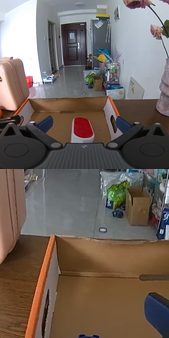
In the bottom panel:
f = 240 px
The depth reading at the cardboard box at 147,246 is 336 millimetres.
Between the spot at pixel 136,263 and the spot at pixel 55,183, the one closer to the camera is the spot at pixel 136,263.
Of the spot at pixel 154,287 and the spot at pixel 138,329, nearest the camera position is the spot at pixel 138,329.
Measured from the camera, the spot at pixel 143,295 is 336 millimetres away.
